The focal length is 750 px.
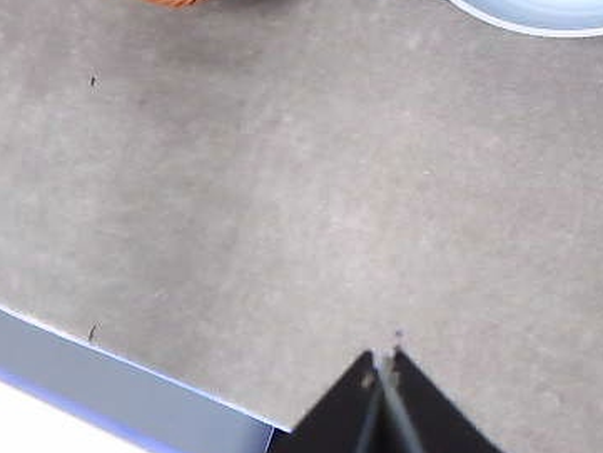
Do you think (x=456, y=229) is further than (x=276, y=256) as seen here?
No

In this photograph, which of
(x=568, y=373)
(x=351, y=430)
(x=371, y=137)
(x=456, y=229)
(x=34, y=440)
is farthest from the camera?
(x=34, y=440)

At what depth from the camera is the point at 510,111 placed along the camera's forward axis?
367mm

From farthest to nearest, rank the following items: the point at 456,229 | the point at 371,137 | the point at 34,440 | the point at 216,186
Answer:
the point at 34,440 → the point at 216,186 → the point at 371,137 → the point at 456,229

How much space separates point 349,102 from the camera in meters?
0.41

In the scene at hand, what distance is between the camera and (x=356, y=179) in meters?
0.40

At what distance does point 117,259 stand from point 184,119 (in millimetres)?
93

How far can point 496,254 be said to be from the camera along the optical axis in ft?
1.17

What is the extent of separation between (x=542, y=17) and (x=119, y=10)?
275 millimetres

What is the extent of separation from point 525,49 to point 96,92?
27.2 centimetres

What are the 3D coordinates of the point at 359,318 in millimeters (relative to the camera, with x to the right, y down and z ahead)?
(30, 47, 385)

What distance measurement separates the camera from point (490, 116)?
37.1 centimetres

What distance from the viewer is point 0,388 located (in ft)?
1.62

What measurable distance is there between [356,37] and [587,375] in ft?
0.71

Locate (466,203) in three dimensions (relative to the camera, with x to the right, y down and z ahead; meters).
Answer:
(0.082, -0.012, 0.369)

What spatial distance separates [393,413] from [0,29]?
51.5cm

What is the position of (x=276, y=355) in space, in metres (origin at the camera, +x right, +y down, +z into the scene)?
(-0.013, 0.069, 0.404)

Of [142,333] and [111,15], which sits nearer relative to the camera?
[142,333]

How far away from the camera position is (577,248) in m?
0.34

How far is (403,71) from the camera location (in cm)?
39.8

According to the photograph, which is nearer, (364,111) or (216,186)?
(364,111)

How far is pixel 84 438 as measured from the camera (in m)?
0.46
